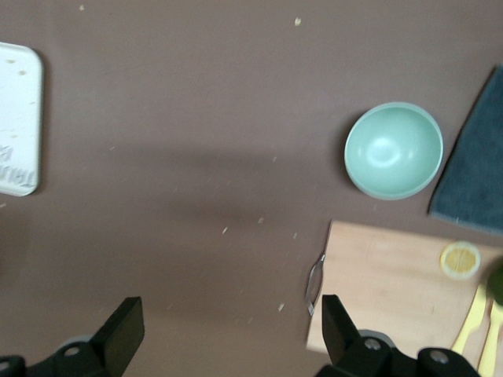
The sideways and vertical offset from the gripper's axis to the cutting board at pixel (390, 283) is 241 mm right and 134 mm down.
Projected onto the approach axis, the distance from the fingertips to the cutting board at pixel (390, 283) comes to 323 mm.
